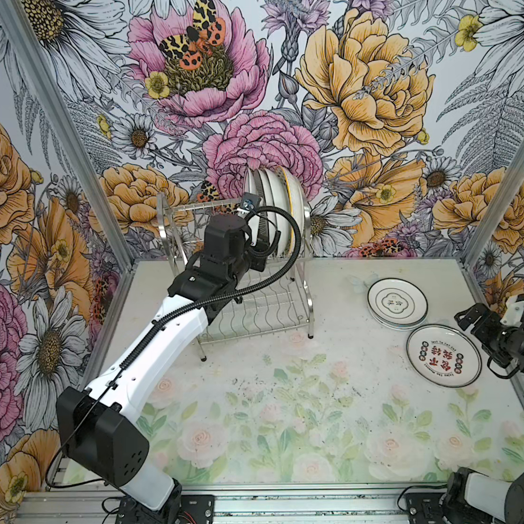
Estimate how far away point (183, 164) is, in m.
1.009
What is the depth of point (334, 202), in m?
1.108
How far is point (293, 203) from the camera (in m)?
0.737
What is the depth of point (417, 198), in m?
1.096
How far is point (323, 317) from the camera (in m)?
1.084
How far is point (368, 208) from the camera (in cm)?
113.0
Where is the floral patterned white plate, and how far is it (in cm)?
(437, 351), 100.8 cm
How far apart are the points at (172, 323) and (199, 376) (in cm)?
49.4
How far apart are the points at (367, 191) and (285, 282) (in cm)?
37.0
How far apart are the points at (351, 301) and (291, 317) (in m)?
0.231
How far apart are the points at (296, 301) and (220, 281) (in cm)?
52.3
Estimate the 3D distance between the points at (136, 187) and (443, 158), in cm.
88.6
